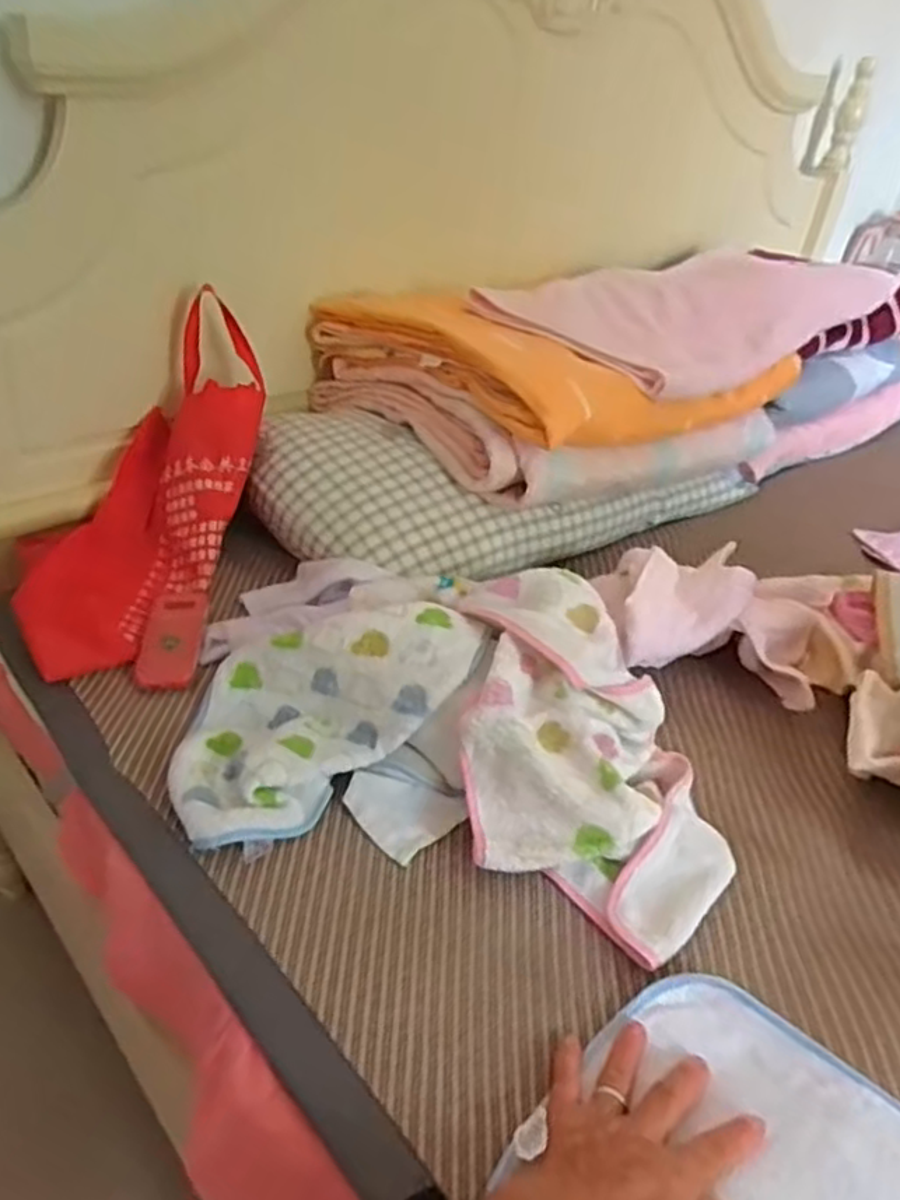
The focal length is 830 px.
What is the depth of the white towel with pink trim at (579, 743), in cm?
66.4
